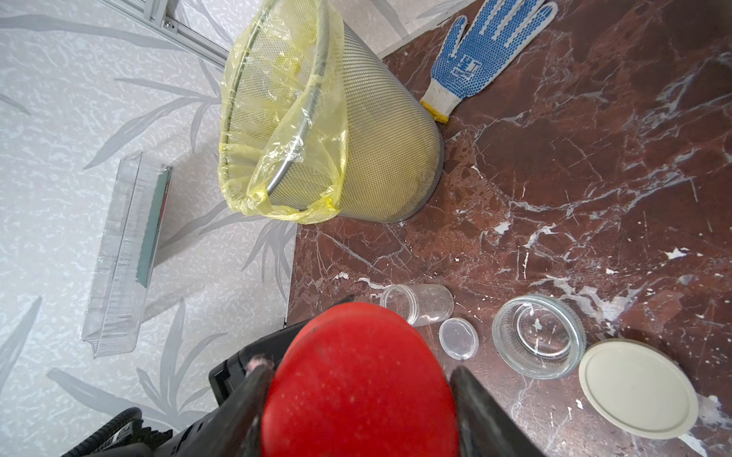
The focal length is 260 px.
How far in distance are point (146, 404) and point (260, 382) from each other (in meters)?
0.758

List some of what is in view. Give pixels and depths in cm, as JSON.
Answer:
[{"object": "red cap", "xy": [357, 379], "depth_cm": 7.2}]

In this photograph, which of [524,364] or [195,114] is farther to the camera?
[195,114]

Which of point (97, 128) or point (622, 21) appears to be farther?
point (97, 128)

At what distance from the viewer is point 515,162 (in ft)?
1.196

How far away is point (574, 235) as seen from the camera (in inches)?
12.14

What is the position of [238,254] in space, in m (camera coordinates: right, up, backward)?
(-0.335, -0.064, -0.722)

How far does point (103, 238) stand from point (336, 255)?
0.485 metres

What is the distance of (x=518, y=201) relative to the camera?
0.356m

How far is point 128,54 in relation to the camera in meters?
0.555

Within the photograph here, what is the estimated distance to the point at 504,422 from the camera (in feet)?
0.200

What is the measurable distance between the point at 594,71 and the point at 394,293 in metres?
0.357

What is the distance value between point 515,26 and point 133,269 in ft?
2.588

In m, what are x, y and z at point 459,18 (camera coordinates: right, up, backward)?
(0.179, 0.348, -0.452)

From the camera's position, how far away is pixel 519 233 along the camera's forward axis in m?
0.350

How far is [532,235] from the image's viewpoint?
0.339m

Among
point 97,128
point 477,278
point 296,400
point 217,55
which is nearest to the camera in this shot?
point 296,400

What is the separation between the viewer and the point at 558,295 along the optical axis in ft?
1.024
